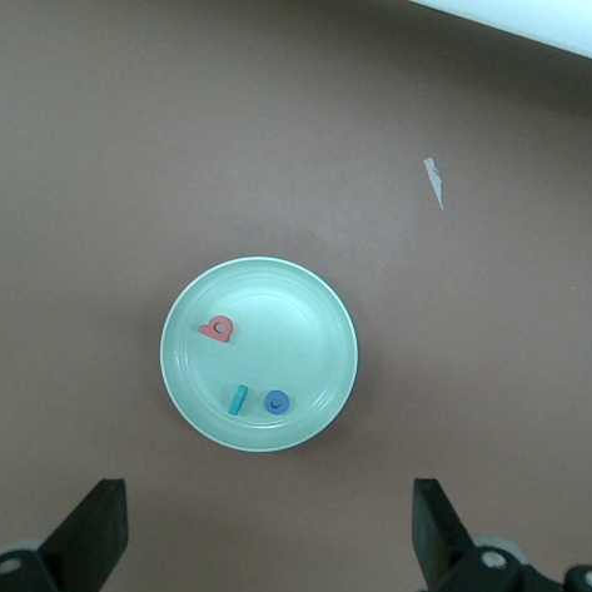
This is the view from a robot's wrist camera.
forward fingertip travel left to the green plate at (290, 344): 34.4cm
